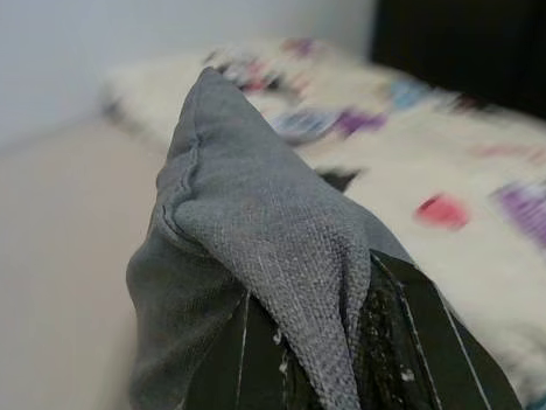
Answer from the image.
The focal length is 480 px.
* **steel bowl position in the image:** No steel bowl in this image.
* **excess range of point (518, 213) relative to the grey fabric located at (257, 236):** 62.1 cm.
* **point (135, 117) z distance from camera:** 93.4 cm.
